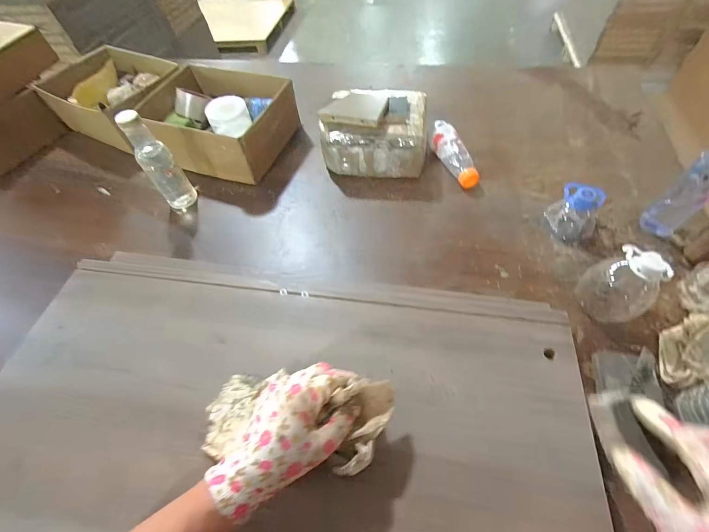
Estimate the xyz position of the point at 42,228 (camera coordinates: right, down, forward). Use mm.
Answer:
(-791, -96, 822)

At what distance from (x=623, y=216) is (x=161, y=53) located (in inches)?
81.18

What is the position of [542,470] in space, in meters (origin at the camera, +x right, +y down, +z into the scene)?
(0.192, 0.209, 0.331)

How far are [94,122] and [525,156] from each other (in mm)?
1027

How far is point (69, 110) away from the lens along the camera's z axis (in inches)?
30.51

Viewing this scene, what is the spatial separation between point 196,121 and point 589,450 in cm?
94.3

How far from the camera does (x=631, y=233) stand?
0.60 metres

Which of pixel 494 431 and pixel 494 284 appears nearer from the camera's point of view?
pixel 494 431

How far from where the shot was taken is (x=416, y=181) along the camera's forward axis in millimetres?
713

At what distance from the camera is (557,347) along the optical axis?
38.8 centimetres

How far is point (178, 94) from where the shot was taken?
0.73 m

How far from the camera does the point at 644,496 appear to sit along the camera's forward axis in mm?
238

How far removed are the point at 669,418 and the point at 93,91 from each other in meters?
1.17

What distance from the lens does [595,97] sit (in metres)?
0.83

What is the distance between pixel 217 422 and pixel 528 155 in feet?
2.57

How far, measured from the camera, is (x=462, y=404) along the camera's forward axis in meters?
0.37

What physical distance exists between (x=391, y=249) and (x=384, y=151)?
20.7 cm

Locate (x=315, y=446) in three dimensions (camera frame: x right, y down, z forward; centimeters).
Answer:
(-3.4, 16.0, 28.7)

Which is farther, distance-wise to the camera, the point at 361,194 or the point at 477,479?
the point at 361,194

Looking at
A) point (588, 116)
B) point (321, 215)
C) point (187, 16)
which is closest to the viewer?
point (321, 215)

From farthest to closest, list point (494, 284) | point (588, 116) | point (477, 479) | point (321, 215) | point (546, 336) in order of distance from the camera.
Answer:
point (588, 116), point (321, 215), point (494, 284), point (546, 336), point (477, 479)

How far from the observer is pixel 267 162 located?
738mm

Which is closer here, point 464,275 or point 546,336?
point 546,336
